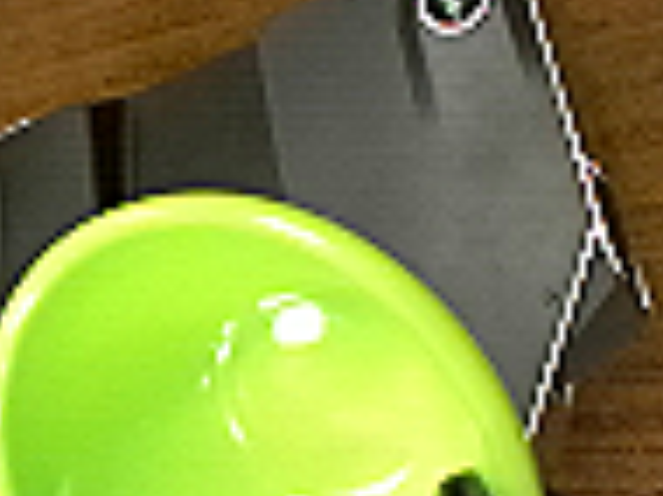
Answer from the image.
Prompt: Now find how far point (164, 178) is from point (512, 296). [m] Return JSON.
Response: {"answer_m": 0.362}

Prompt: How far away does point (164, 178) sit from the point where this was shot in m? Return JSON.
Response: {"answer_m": 0.623}

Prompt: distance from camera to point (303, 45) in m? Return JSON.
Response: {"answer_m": 0.512}

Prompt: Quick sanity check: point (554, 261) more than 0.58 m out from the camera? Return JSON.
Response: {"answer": false}

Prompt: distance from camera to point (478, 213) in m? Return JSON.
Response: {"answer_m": 0.438}

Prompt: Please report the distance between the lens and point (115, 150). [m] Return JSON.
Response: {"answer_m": 0.644}

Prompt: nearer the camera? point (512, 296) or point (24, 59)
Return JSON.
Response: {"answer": "point (512, 296)"}

